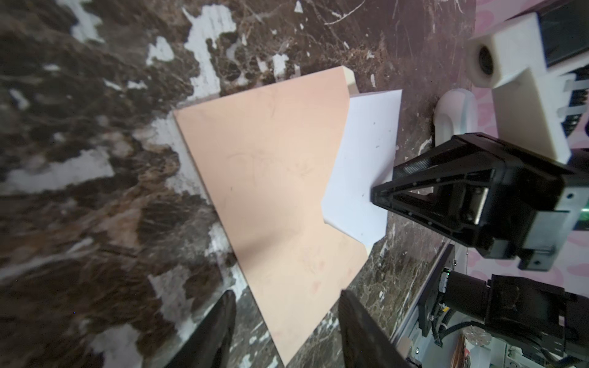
- Camera-to-point at (400, 144) range? Reply in plain English.
- Maybe 238 mm.
- Camera-to-point at (225, 220) range? Reply in plain English.
- Maybe 103 mm.
- Camera-to-point at (321, 208) range? Reply in plain English.
- Maybe 148 mm.
